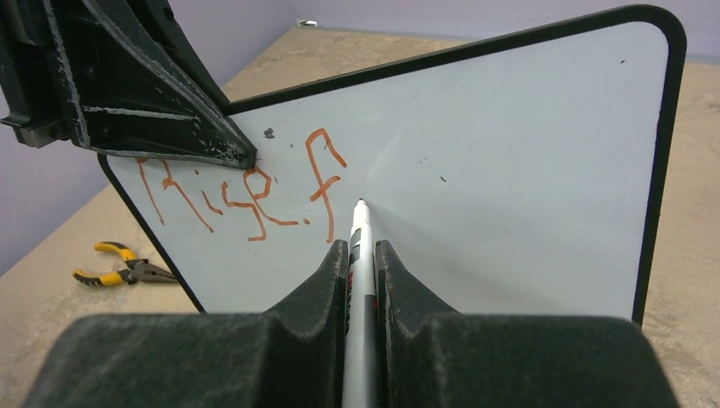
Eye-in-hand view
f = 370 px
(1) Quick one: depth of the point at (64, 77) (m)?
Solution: ~0.163m.
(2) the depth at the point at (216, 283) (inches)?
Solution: ~10.3in.
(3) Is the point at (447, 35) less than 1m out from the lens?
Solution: Yes.
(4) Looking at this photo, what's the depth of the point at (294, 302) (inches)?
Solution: ~3.9in.
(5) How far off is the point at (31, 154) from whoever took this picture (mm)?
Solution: ~523mm.
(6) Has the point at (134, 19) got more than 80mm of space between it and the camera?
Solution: Yes.
